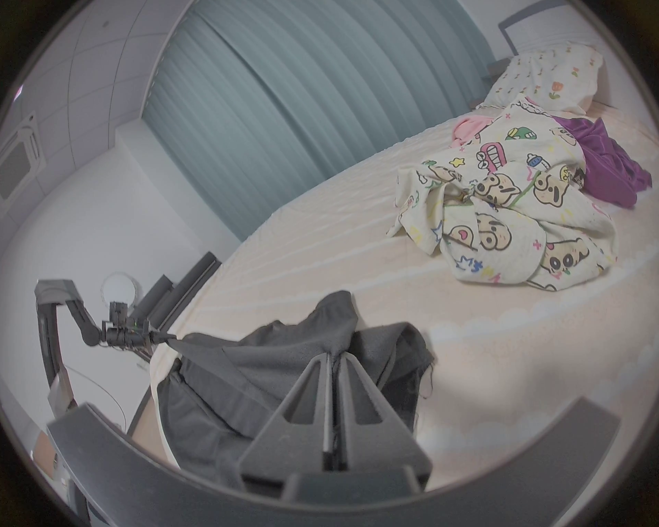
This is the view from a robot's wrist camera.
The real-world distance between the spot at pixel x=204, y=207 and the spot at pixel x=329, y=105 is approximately 7 feet.
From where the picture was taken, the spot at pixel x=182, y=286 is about 6 feet away.
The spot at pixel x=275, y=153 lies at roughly 5 feet from the camera.
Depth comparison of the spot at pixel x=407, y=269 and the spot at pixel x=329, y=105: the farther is the spot at pixel x=329, y=105.
